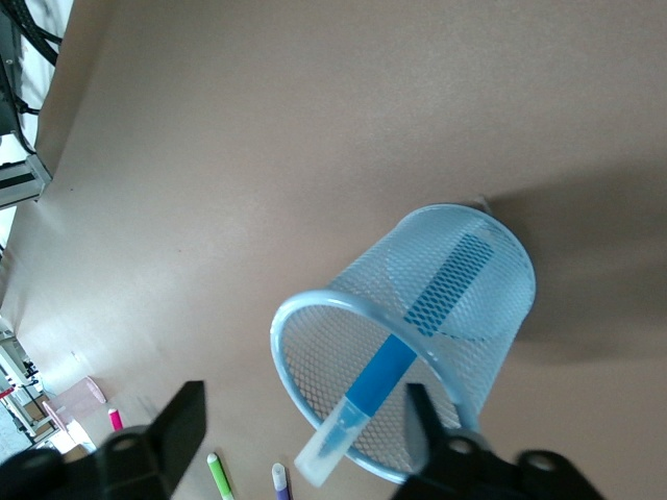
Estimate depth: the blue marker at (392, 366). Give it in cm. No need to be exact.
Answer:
17 centimeters
